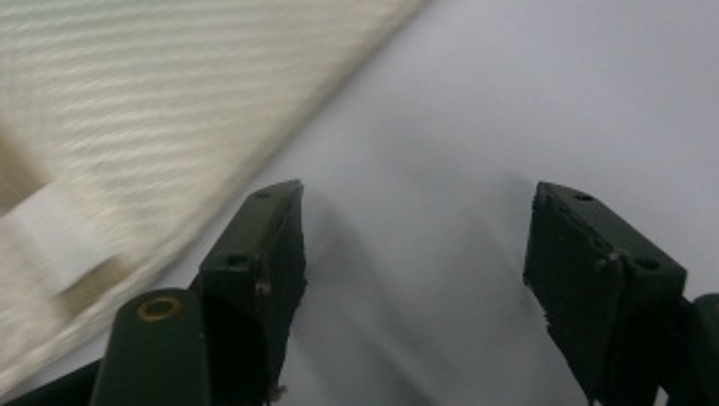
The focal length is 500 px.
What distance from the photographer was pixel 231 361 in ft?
0.23

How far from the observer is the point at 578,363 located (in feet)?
0.26

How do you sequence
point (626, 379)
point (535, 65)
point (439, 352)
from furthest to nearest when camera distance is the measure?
point (535, 65)
point (439, 352)
point (626, 379)

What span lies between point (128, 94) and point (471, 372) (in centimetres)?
10.5

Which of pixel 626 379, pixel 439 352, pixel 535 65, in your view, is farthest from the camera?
pixel 535 65

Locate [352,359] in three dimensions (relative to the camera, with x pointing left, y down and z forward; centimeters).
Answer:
(0.1, 3.4, 10.8)

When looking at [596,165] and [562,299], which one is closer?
[562,299]

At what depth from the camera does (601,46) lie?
136 millimetres

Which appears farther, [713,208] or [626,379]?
[713,208]

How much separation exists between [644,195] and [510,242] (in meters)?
0.04

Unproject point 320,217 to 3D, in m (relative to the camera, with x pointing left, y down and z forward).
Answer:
(0.009, 0.003, 0.118)

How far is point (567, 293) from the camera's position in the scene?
0.08m

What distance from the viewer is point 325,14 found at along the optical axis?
13.4 cm

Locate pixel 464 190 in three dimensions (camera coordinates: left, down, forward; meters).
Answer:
(-0.026, -0.003, 0.122)

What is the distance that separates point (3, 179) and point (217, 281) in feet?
0.27

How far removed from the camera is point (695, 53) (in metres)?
0.14

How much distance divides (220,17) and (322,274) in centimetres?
7.5

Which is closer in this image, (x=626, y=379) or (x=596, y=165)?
(x=626, y=379)

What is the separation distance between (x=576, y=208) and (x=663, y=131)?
0.211 feet

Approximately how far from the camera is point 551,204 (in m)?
0.09

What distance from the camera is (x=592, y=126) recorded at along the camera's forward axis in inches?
5.05

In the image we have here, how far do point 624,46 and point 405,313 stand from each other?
0.319 ft

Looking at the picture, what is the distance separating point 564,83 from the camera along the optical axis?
0.13 meters
